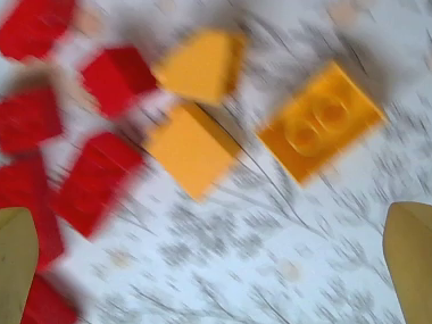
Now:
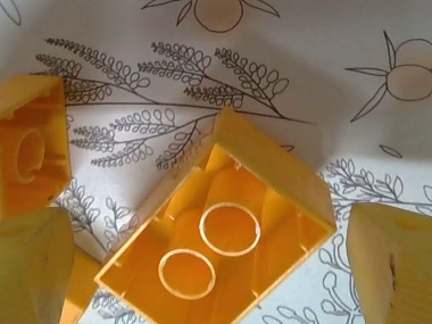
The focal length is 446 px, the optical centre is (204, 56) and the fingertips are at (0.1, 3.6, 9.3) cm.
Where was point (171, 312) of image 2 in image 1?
[287, 159]
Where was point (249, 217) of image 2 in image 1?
[345, 112]
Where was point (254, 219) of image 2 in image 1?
[347, 113]
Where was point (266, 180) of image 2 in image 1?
[358, 89]
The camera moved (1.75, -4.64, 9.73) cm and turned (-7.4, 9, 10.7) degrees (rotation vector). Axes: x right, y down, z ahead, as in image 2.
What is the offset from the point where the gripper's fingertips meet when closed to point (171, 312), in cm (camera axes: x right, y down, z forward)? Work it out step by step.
In image 1: (287, 159)
Lens distortion: small
Corrected for the turn = (287, 159) rotated by (7.4, -9, -10.7) degrees = (227, 89)
Parallax in y = 89 - 312 = -223 px
Pixels from centre = 89 - 56 = 33 px
Depth = (focal length · move down - pixels from centre · move ahead) / parallax = (446 · (-4.64) - 33 · 9.73) / (-223) = (-2069.44 - 321.09) / (-223) = -2390.53 / (-223) = 10.7 cm
Right of the camera = (x - centre x) · depth / focal length = (171 - 204) · 10.7 / 446 = -0.8 cm
Down from the camera = (y - centre y) · depth / focal length = (312 - 56) · 10.7 / 446 = 6.1 cm
From the fingertips = (right, down, depth) - fingertips = (-0.8, 6.1, 10.7) - (0.1, 3.6, 9.3) = (-0.9, 2.5, 1.4) cm
Between the fingers? no
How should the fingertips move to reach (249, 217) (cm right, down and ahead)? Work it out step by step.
In image 1: (345, 112)
Lens distortion: small
Corrected for the turn = (345, 112) rotated by (7.4, -9, -10.7) degrees = (273, 34)
Parallax in y = 34 - 217 = -183 px
Pixels from centre = 34 - 56 = -22 px
Depth = (focal length · move down - pixels from centre · move ahead) / parallax = (446 · (-4.64) - (-22) · 9.73) / (-183) = (-2069.44 - (-214.06)) / (-183) = -1855.38 / (-183) = 10.1 cm
Right of the camera = (x - centre x) · depth / focal length = (249 - 204) · 10.1 / 446 = 1.0 cm
Down from the camera = (y - centre y) · depth / focal length = (217 - 56) · 10.1 / 446 = 3.6 cm
From the fingertips = (right, down, depth) - fingertips = (1.0, 3.6, 10.1) - (0.1, 3.6, 9.3) = (0.9, 0.0, 0.8) cm
Between the fingers? maybe
